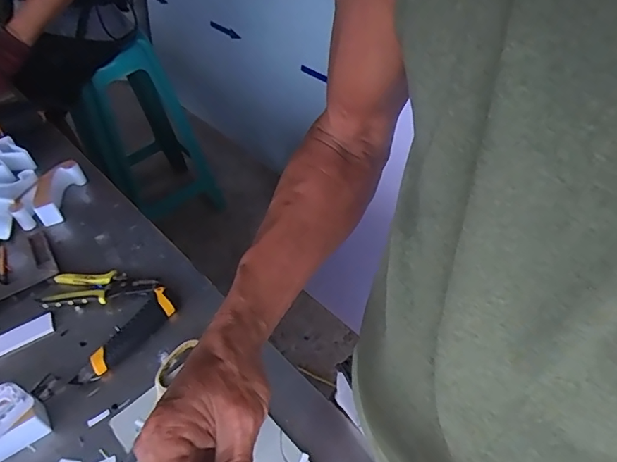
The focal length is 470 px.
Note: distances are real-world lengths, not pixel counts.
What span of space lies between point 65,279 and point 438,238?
595 mm

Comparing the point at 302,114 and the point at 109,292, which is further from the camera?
the point at 302,114

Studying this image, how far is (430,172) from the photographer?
268 mm

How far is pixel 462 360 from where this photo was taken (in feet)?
0.863

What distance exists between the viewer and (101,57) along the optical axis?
1.262 metres

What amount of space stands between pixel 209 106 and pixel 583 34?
181.2 cm

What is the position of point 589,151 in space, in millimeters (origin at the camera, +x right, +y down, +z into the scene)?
(107, -30, 180)

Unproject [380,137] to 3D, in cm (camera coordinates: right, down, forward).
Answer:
(6.5, -8.5, 42.6)

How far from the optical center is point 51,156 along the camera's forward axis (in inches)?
36.62

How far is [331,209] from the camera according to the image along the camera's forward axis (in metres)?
0.400

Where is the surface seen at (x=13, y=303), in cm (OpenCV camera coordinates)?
(-42.2, 10.3, 65.9)

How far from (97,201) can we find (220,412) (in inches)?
26.37

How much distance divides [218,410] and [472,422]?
0.479ft

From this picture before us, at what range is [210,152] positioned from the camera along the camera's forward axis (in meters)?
1.842

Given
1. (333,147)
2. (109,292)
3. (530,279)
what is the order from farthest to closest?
(109,292)
(333,147)
(530,279)

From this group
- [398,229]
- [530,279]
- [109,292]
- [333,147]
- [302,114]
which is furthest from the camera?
[302,114]

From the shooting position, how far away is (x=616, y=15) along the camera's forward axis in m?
0.155

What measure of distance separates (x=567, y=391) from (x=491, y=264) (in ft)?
0.273

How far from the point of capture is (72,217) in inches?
31.10

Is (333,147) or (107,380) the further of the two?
(107,380)

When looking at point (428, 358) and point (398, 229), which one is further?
point (398, 229)

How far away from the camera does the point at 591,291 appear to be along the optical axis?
198 mm

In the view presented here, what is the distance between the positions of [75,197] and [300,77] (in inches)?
48.48
